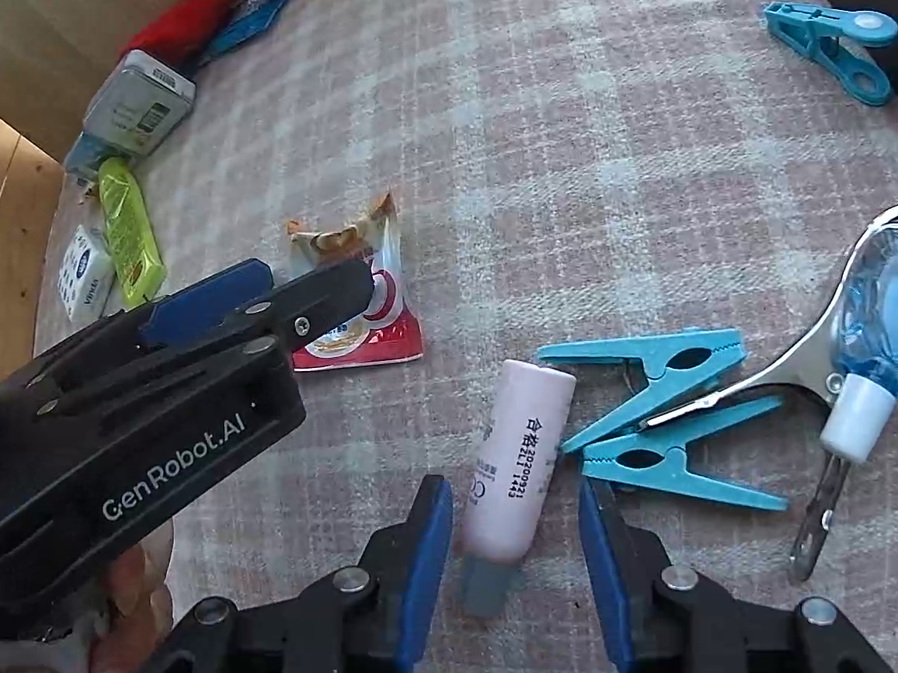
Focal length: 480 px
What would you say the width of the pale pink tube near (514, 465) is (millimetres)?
19 mm
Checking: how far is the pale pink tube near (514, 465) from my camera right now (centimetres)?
11.7 cm
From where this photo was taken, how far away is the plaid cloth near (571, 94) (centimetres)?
14.6 cm
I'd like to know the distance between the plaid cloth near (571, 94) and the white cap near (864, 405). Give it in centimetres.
13.2 cm
